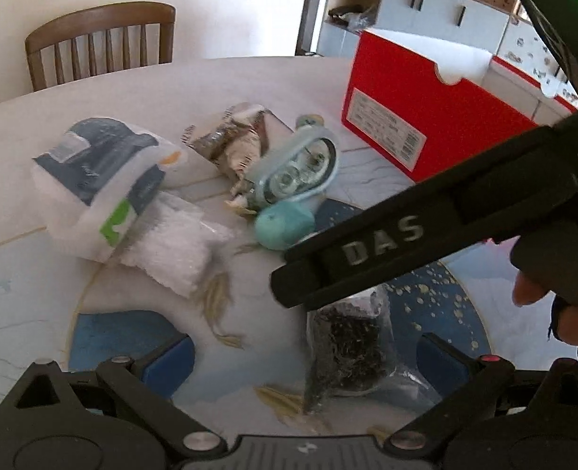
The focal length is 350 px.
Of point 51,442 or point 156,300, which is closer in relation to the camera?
point 51,442

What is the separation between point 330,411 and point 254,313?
0.219 ft

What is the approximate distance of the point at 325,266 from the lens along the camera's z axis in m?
0.112

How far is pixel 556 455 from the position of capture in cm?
4.1

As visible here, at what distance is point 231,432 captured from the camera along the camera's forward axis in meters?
0.140

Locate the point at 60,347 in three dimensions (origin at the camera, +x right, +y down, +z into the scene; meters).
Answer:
(-0.123, 0.058, 0.153)

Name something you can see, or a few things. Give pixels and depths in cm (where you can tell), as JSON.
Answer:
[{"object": "round patterned table", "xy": [3, 201]}, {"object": "crumpled snack packet", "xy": [234, 140], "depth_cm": 25.2}, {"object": "tissue pack", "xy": [97, 173], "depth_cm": 17.6}, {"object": "white plastic bag", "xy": [173, 249], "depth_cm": 18.9}, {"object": "light blue tape dispenser", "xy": [295, 169], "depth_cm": 24.6}]

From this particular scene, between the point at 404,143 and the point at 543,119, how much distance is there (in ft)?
0.901

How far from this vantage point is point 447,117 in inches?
10.03

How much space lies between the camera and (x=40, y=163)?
15.0 cm

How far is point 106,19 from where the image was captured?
0.772 meters

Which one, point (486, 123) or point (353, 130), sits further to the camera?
point (353, 130)

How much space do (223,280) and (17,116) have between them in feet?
1.191

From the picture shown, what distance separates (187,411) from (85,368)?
0.059 m

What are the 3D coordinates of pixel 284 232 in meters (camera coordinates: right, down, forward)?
(-0.003, -0.002, 0.211)

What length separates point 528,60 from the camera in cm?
141.7

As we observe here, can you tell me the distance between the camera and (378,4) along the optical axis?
84.80 inches

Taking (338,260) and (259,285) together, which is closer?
(338,260)
